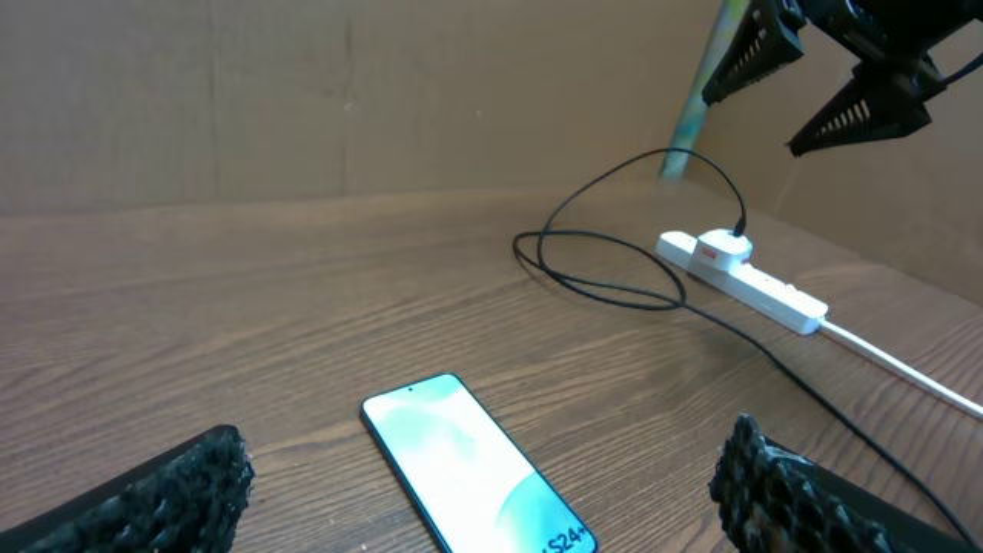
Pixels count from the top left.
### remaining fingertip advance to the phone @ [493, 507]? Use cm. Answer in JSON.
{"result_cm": 12.3}

